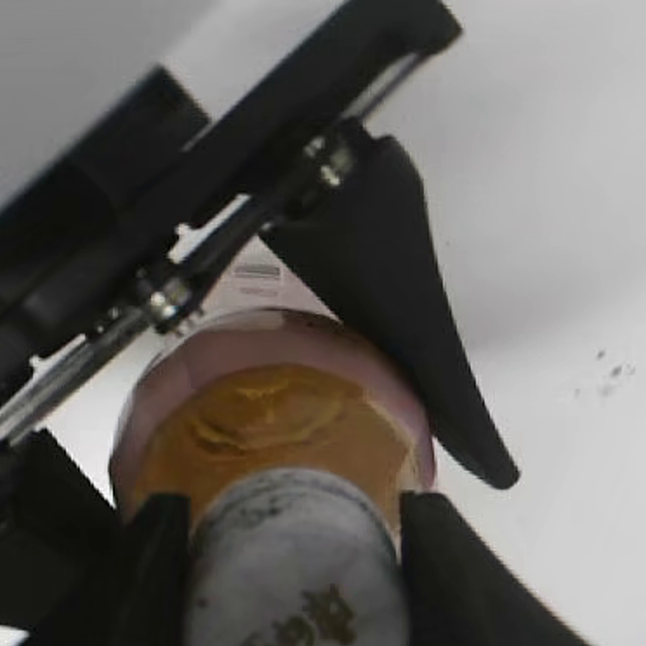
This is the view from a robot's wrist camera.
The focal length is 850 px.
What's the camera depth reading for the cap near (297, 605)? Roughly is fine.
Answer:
10 cm
